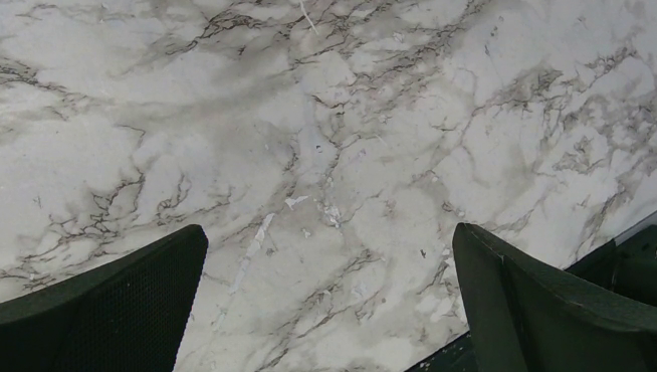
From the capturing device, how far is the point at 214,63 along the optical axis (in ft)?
0.953

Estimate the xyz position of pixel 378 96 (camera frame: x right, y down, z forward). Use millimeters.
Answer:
(40, -72, 347)

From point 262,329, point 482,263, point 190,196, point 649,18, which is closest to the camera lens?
point 482,263

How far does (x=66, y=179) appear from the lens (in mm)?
259

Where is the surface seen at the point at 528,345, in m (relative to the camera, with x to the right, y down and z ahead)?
(0.042, 0.033, 0.089)

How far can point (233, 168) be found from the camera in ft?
0.989

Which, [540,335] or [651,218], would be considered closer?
[540,335]

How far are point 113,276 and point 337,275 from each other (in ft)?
0.837

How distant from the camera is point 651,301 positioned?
17.64 inches

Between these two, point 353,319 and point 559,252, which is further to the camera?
point 559,252

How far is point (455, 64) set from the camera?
1.245 feet

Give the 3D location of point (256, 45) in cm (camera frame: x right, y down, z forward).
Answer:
(-4.9, -9.7, 30.1)

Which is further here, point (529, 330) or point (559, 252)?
point (559, 252)

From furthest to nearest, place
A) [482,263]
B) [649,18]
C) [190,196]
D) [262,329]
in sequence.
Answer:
[649,18]
[262,329]
[190,196]
[482,263]

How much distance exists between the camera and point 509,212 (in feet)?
1.386

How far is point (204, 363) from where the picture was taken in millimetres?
302

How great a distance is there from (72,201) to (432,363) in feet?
1.036

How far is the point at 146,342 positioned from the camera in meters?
0.109

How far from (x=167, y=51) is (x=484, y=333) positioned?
0.249m

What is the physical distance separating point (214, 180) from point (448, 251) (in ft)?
0.713

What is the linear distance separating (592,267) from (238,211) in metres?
0.415

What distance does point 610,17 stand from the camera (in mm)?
473

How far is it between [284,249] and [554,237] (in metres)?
0.305
